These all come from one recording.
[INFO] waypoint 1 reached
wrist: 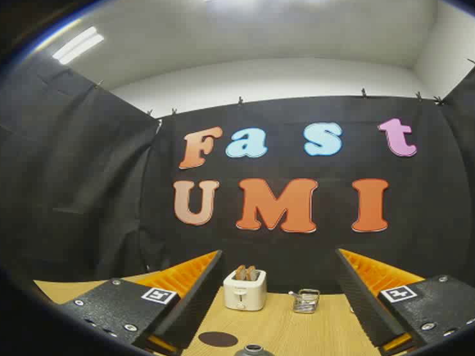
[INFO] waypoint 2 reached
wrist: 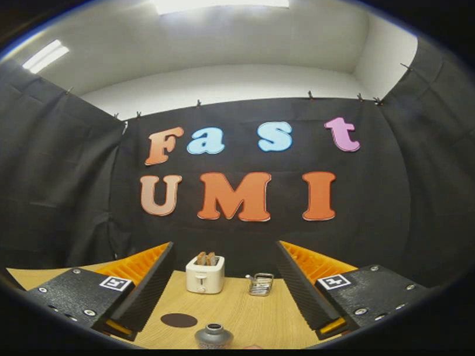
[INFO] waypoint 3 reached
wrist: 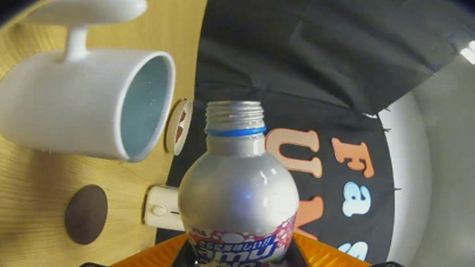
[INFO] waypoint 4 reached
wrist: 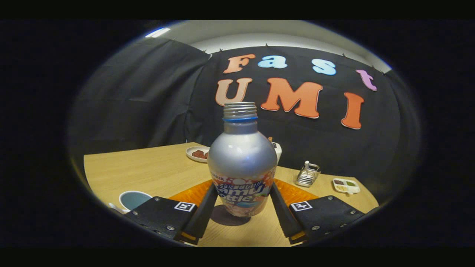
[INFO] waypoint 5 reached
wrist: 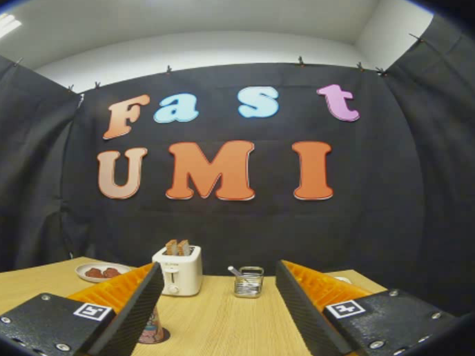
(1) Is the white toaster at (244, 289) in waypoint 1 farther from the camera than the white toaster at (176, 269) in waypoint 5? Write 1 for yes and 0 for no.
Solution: 1
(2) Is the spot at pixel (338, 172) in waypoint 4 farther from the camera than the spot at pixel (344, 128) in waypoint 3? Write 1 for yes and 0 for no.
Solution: 0
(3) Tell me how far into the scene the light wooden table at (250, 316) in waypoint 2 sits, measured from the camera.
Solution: about 47.1 centimetres
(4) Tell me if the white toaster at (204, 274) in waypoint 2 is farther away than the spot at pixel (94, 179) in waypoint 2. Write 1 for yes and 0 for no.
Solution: 0
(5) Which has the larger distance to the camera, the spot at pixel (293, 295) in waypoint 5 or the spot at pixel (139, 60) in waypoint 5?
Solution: the spot at pixel (139, 60) in waypoint 5
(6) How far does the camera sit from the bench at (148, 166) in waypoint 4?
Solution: about 36.3 centimetres
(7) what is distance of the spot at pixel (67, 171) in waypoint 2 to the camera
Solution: about 76.9 centimetres
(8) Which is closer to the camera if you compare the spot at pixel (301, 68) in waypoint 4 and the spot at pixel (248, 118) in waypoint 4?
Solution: the spot at pixel (248, 118) in waypoint 4
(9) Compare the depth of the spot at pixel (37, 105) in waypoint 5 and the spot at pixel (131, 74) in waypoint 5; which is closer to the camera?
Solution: the spot at pixel (37, 105) in waypoint 5
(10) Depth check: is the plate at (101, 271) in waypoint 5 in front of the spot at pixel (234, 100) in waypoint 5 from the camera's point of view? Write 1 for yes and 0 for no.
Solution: 1
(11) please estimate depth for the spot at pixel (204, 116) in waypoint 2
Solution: about 113.0 centimetres
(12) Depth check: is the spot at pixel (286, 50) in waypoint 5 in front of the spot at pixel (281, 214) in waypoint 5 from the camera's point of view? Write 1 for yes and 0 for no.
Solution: 0
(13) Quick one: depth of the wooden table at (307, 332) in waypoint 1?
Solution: about 45.8 centimetres
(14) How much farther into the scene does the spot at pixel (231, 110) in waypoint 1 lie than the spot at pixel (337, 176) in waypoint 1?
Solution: about 33.8 centimetres
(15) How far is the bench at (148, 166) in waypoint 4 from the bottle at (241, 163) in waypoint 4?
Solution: about 46.6 centimetres
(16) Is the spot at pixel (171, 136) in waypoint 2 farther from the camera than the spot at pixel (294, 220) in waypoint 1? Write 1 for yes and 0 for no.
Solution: 1
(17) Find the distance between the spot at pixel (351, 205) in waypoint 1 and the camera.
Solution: about 81.0 centimetres
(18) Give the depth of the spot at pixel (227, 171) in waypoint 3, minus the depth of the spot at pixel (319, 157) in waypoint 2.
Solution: -84.3 centimetres
